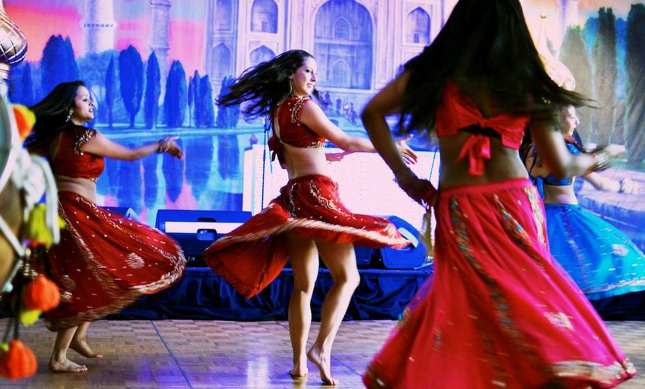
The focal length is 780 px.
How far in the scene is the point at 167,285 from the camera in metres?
3.66

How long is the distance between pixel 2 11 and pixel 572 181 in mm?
4995

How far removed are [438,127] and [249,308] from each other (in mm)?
4086

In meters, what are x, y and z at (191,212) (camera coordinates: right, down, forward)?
(-1.05, 0.15, 6.23)

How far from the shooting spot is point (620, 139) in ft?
27.5

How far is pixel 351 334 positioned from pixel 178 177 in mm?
2861

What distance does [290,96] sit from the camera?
12.0ft

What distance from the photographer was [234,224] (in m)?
6.34

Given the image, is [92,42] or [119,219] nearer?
[119,219]

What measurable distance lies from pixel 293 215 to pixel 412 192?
51.1 inches

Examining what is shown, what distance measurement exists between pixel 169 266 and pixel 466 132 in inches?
79.6

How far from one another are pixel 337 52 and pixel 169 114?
182 cm

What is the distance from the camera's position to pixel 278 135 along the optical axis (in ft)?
11.9

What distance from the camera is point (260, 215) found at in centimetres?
352

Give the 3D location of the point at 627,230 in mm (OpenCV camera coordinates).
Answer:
(3205, 378, 8164)

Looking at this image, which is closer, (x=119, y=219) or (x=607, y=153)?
(x=607, y=153)

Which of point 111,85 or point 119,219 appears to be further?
point 111,85

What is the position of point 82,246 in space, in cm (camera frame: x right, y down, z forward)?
(-109, 23, 352)

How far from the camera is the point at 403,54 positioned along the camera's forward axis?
26.3ft

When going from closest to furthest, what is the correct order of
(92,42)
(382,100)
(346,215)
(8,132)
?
(8,132) → (382,100) → (346,215) → (92,42)

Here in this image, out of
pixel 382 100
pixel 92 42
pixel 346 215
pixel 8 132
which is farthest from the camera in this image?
pixel 92 42

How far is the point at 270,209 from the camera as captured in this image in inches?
137

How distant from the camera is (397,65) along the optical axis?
800cm
